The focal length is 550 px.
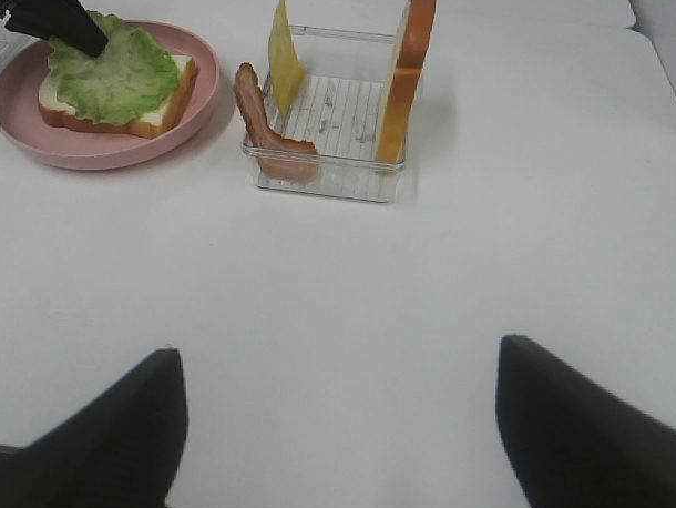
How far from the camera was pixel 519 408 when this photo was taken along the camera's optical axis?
110 mm

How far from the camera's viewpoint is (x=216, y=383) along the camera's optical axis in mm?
364

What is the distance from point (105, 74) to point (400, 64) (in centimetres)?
26.3

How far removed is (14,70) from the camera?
0.519 meters

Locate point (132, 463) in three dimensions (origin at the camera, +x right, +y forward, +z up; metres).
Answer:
(-0.033, 0.092, -0.034)

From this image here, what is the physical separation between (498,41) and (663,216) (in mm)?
272

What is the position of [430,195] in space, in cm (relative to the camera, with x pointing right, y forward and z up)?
(7.9, 47.3, 5.0)

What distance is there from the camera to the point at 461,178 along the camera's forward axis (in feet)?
1.597

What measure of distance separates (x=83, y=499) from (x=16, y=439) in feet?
1.048

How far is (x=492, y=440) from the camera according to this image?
348mm

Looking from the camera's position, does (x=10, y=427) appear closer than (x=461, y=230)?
Yes

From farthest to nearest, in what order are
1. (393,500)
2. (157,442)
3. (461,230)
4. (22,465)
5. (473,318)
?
(461,230) > (473,318) > (393,500) > (157,442) > (22,465)

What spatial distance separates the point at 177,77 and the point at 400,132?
0.221m

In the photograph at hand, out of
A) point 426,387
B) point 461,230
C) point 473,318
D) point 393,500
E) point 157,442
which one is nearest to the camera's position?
point 157,442

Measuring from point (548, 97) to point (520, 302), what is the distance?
0.257 meters

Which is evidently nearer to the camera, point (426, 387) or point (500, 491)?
point (500, 491)

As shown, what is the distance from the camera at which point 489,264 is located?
43.0 cm

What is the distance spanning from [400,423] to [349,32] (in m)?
0.374

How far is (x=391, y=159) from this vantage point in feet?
1.529

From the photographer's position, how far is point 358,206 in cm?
46.2

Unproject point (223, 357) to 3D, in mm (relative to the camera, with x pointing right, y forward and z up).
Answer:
(-77, 375, -70)

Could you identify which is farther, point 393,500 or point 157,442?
point 393,500

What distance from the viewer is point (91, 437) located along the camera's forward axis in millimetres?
83
